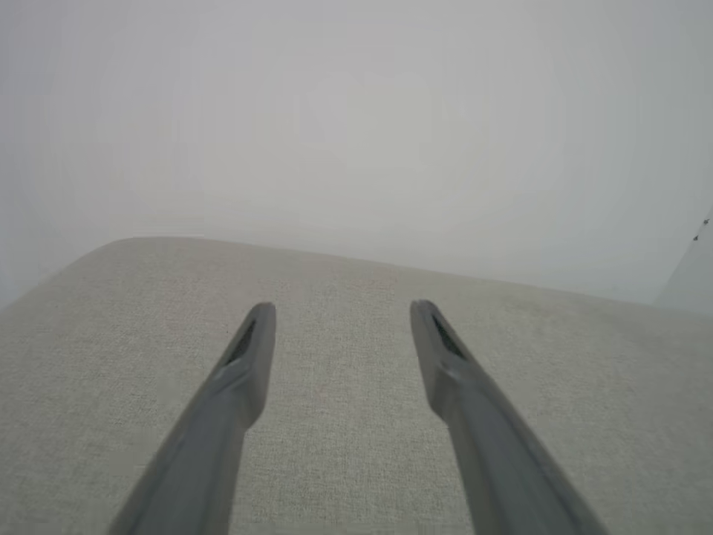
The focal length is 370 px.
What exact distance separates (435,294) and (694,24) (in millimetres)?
598

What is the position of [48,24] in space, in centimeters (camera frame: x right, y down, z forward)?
(-45.0, -35.6, 48.9)

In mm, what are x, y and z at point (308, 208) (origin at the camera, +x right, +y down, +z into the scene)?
(-85, -106, 649)

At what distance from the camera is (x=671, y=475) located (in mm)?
252

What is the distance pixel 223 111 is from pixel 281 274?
1.028 ft

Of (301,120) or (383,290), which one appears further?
(301,120)

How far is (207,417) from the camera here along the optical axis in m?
0.073

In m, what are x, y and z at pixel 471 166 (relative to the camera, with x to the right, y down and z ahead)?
(0.198, -0.175, 0.630)

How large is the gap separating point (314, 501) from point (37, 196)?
28.46 inches

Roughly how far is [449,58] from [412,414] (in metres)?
0.510

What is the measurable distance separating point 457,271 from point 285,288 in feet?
1.402

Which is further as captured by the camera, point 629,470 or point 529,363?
point 529,363

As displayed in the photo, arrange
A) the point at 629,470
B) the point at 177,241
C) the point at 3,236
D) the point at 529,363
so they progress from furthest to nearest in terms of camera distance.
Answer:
1. the point at 3,236
2. the point at 177,241
3. the point at 529,363
4. the point at 629,470

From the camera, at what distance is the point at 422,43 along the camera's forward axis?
528mm

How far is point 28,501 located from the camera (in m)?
0.189

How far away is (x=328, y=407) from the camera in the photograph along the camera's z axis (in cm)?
27.0

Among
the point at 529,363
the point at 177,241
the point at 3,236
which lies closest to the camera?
the point at 529,363

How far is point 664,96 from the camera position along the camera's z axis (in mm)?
587

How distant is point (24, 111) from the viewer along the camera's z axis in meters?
0.547

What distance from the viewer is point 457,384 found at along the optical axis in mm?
73

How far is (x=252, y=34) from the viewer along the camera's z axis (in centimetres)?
50.9

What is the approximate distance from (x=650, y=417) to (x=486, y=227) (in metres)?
0.444

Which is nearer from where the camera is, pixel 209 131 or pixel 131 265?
pixel 131 265
